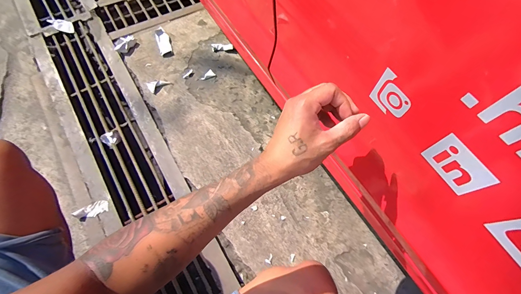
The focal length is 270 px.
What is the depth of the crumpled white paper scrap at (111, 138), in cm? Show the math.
Edge pixels: (103, 143), (116, 130)
Actual size ≈ 6.0 cm
Size in pixels = √((116 - 103)² + (143 - 130)²) = 18 px
Distance = focal length · actual size / size in pixels = 270 · 6.0 / 18 = 90.0 cm
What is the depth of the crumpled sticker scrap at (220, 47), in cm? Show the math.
Edge pixels: (212, 47), (233, 47)
Actual size ≈ 7.9 cm
Size in pixels = 233 - 212 = 21 px
Distance = focal length · actual size / size in pixels = 270 · 7.9 / 21 = 101.6 cm
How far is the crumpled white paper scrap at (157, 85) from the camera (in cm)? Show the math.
Edge pixels: (151, 93), (169, 81)
Actual size ≈ 7.2 cm
Size in pixels = √((169 - 151)² + (93 - 81)²) = 22 px
Distance = focal length · actual size / size in pixels = 270 · 7.2 / 22 = 88.4 cm
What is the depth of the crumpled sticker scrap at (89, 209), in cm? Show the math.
Edge pixels: (74, 216), (107, 201)
Actual size ≈ 10.4 cm
Size in pixels = √((107 - 74)² + (216 - 201)²) = 36 px
Distance = focal length · actual size / size in pixels = 270 · 10.4 / 36 = 78.0 cm
